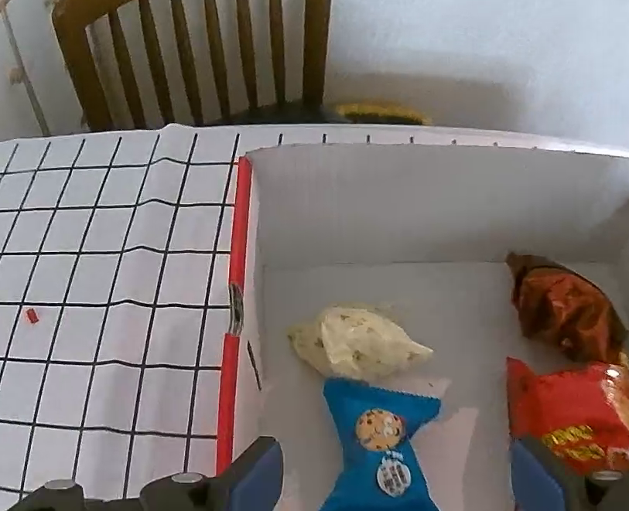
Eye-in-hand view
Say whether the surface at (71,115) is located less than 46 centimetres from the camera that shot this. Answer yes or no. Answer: No
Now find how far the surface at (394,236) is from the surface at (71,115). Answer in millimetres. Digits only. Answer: 787
